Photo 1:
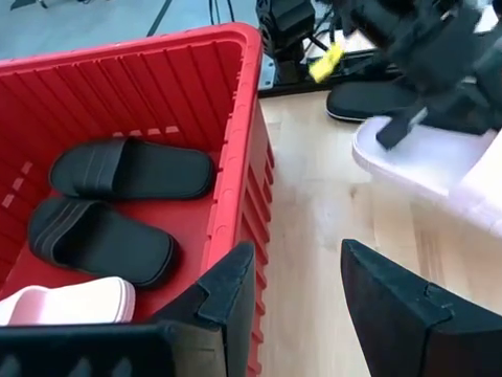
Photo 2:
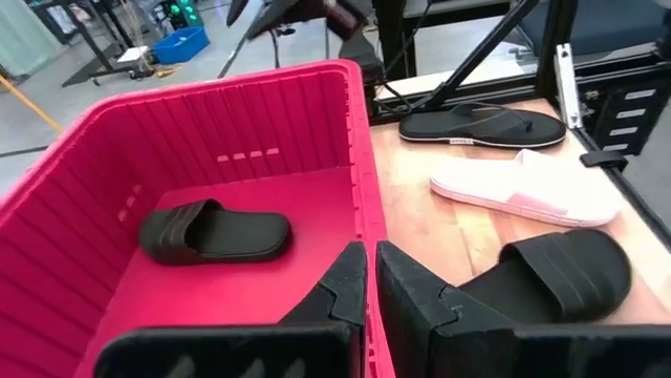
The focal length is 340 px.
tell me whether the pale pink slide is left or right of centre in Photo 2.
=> right
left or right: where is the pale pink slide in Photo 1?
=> left
